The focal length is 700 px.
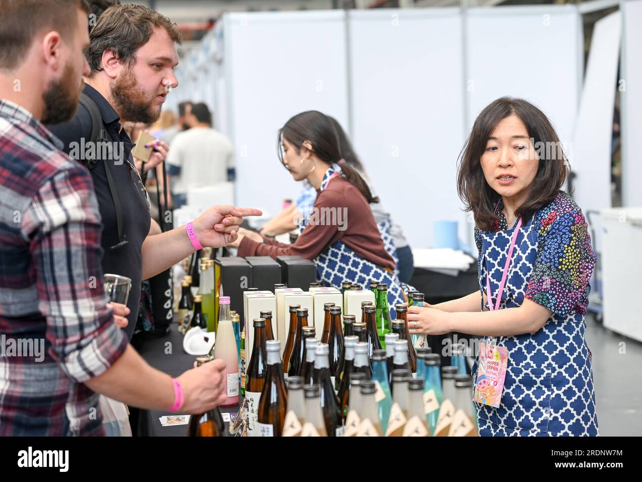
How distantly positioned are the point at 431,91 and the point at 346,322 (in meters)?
5.42

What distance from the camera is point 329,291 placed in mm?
1886

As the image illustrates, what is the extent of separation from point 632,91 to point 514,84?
107 centimetres

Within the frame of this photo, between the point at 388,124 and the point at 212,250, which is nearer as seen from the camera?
the point at 212,250

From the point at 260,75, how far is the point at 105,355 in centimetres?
569

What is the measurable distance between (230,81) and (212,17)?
32.2ft

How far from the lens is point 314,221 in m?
2.89

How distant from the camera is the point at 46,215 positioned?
3.47ft

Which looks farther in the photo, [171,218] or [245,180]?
[245,180]

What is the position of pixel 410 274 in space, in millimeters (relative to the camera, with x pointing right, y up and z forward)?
(491, -186, 3858)

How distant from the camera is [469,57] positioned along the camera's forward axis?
6.65 metres

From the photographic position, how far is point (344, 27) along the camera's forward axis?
21.5 ft

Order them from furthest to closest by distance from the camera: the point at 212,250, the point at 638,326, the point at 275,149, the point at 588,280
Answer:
the point at 275,149, the point at 638,326, the point at 212,250, the point at 588,280

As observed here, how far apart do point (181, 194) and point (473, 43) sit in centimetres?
309

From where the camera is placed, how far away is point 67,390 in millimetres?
1204

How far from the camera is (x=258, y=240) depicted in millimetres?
3072

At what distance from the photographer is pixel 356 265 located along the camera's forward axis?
9.74 feet

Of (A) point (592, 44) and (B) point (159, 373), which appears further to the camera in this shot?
(A) point (592, 44)

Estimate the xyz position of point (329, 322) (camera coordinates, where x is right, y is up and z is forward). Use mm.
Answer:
(20, -207, 1777)

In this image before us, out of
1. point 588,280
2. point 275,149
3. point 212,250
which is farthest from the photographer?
point 275,149

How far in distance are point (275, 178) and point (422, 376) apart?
532 cm

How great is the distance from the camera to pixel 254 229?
4593 mm

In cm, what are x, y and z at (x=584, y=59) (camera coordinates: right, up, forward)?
(255, 176, 679)
